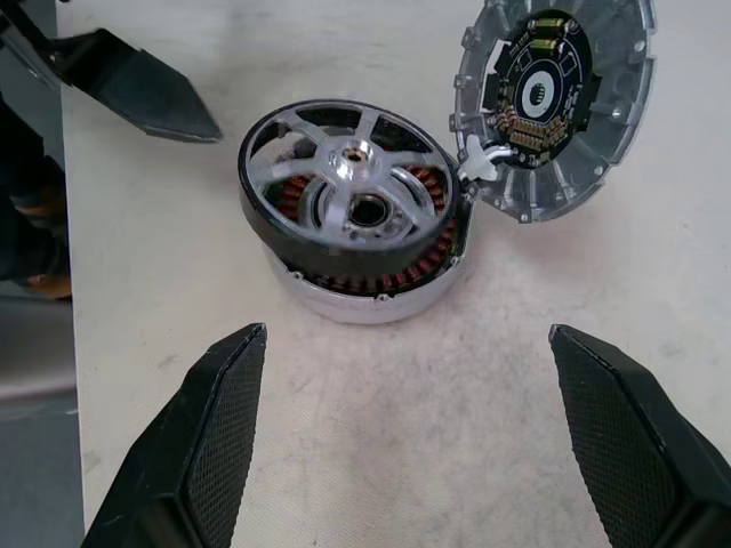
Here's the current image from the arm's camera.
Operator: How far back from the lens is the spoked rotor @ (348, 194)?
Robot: Approx. 6.9 in.
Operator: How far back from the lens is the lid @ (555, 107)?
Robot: Approx. 6.1 in.
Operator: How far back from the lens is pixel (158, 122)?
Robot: Approx. 7.9 in.
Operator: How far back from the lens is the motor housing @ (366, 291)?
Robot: Approx. 6.8 in.
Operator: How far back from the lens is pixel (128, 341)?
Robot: Approx. 7.2 in.
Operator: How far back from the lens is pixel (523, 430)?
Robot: Approx. 6.9 in.
